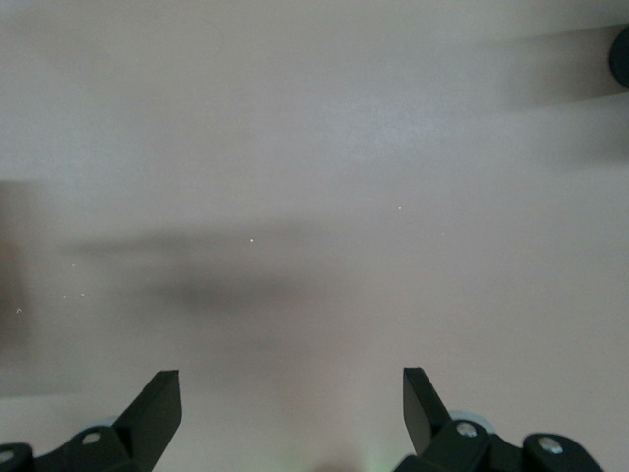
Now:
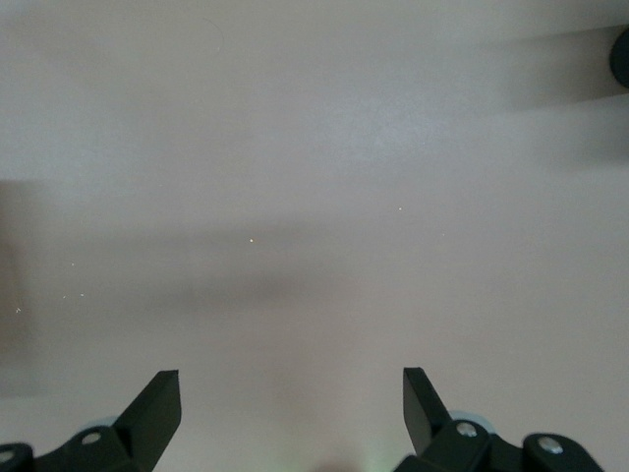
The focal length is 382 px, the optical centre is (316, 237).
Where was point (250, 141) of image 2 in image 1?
[249, 141]
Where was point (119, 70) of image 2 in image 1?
[119, 70]
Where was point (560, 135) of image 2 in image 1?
[560, 134]
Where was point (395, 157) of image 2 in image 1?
[394, 157]
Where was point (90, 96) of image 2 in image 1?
[90, 97]
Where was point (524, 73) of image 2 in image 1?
[523, 72]
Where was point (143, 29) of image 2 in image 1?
[143, 29]
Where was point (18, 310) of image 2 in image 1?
[18, 310]
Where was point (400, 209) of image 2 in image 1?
[400, 209]
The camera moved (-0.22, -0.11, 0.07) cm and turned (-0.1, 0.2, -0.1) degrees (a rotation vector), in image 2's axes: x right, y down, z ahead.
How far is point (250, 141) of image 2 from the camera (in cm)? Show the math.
In image 1: (249, 141)
Lens distortion: small
With the camera's turn undone = (249, 141) rotated by (0.1, -0.2, 0.1) degrees = (248, 140)
Shift in x = 248 - 250 = -2 px, too small to triangulate
Depth ~ 60.2 cm
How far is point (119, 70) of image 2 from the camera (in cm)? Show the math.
In image 1: (119, 70)
Lens distortion: small
With the camera's turn undone = (119, 70) rotated by (0.1, -0.2, 0.1) degrees = (117, 69)
Shift in x = 117 - 119 = -2 px, too small to triangulate
Depth ~ 59.1 cm
